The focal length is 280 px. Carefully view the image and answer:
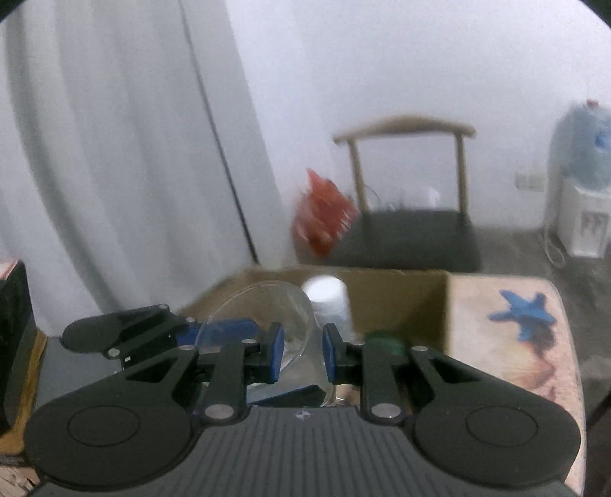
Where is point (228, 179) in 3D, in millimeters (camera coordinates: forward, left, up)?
(1411, 390, 431)

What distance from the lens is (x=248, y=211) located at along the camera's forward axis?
1.458 meters

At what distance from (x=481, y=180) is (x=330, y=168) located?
894 millimetres

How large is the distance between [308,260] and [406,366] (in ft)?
4.596

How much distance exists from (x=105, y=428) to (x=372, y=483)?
0.054 metres

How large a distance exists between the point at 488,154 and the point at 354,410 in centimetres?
159.9

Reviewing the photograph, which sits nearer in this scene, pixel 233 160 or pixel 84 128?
pixel 84 128

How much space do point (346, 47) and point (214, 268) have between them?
1.394m

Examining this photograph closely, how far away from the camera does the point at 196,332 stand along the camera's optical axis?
163mm

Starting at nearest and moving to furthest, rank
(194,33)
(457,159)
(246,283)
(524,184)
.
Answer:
(246,283) < (457,159) < (194,33) < (524,184)

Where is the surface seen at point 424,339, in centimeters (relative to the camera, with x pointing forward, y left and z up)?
(36.8, -16.9, -10.9)

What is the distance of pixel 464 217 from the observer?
747 millimetres

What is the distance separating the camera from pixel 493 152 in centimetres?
117.1

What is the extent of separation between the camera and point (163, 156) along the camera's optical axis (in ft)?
3.633

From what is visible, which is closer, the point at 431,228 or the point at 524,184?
the point at 431,228

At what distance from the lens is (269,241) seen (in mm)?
1503

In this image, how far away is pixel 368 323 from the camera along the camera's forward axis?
1.312ft

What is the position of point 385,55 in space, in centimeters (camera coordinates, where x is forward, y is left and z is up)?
(115.9, -42.4, 107.5)

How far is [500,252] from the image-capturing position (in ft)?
3.849

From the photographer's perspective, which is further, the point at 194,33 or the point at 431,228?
the point at 194,33

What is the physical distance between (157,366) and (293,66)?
1.595 metres

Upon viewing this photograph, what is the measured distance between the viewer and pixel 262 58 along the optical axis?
1.062 meters

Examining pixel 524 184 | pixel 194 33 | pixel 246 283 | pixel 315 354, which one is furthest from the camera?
pixel 524 184
